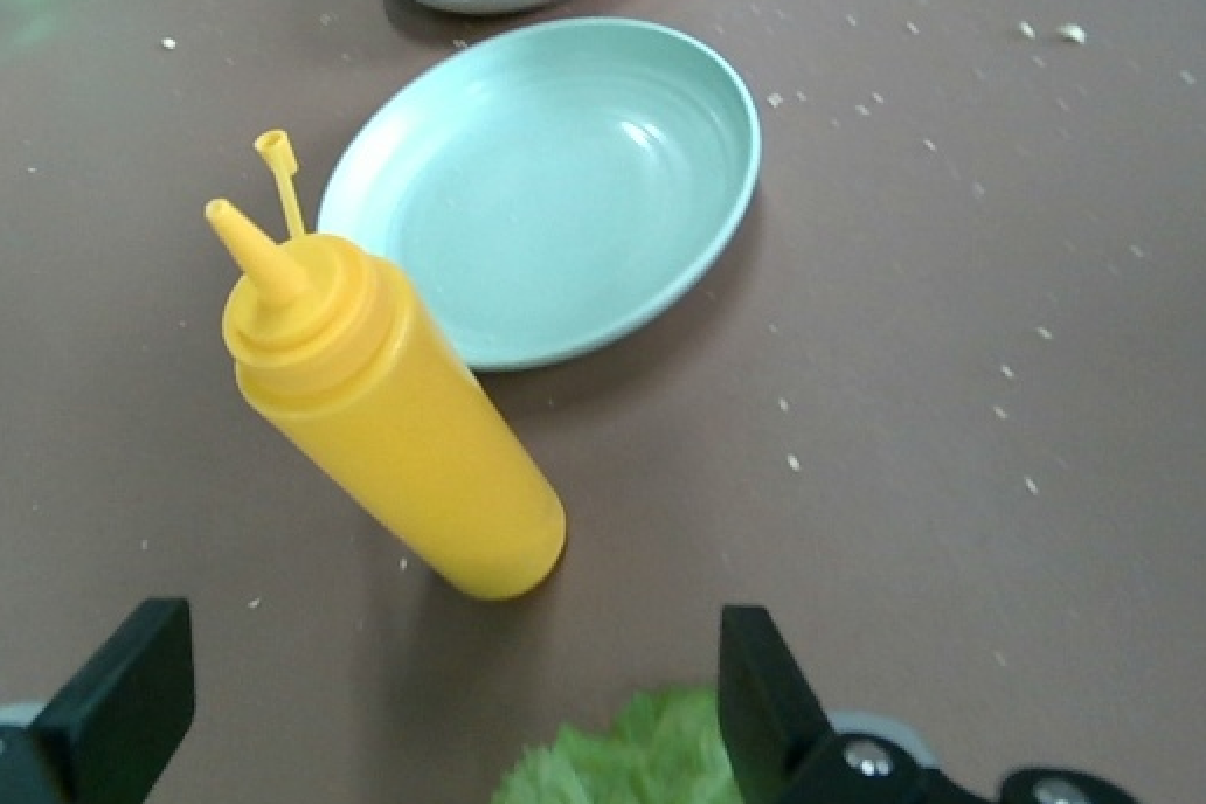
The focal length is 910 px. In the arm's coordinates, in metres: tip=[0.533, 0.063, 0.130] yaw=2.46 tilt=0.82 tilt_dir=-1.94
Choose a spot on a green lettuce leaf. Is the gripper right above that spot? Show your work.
Green lettuce leaf: pixel (641, 788)
Going straight down, the gripper lands at: (622, 754)
Offset right in the picture: about 0.005 m
Offset up in the picture: about -0.010 m
Picture right, in the arm's axes = (cos(yaw), sin(yaw)) = (cos(2.46), sin(2.46)) = (-0.777, 0.630)
Picture up, in the arm's axes = (-sin(yaw), cos(yaw)) = (-0.630, -0.777)
Move = offset right * picture right + offset up * picture up = 0.005 * (-0.777, 0.630) + (-0.010) * (-0.630, -0.777) = (0.002, 0.011) m
Target = tip + move = (0.533, 0.063) + (0.002, 0.011) = (0.535, 0.074) m
Length of the move = sqrt(0.002^2 + 0.011^2) = 0.011 m
Lined up (within 0.02 m)? 0.011 < 0.02, so yes
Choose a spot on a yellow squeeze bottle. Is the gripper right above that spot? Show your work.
Yellow squeeze bottle: pixel (349, 368)
Going straight down, the gripper lands at: (622, 754)
Offset right in the picture: about -0.026 m
Offset up in the picture: about 0.057 m
Picture right, in the arm's axes = (cos(yaw), sin(yaw)) = (cos(2.46), sin(2.46)) = (-0.777, 0.630)
Picture up, in the arm's axes = (-sin(yaw), cos(yaw)) = (-0.630, -0.777)
Move = offset right * picture right + offset up * picture up = -0.026 * (-0.777, 0.630) + 0.057 * (-0.630, -0.777) = (-0.016, -0.061) m
Target = tip + move = (0.533, 0.063) + (-0.016, -0.061) = (0.517, 0.002) m
Length of the move = sqrt((-0.016)^2 + (-0.061)^2) = 0.063 m
Lined up (within 0.02 m)? 0.063 >= 0.02, so no
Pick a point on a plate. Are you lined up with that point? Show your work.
Plate: pixel (557, 176)
Going straight down, the gripper lands at: (622, 754)
Offset right in the picture: about -0.012 m
Offset up in the picture: about 0.242 m
Picture right, in the arm's axes = (cos(yaw), sin(yaw)) = (cos(2.46), sin(2.46)) = (-0.777, 0.630)
Picture up, in the arm's axes = (-sin(yaw), cos(yaw)) = (-0.630, -0.777)
Move = offset right * picture right + offset up * picture up = -0.012 * (-0.777, 0.630) + 0.242 * (-0.630, -0.777) = (-0.143, -0.196) m
Target = tip + move = (0.533, 0.063) + (-0.143, -0.196) = (0.390, -0.133) m
Length of the move = sqrt((-0.143)^2 + (-0.196)^2) = 0.243 m
Lined up (within 0.02 m)? 0.243 >= 0.02, so no
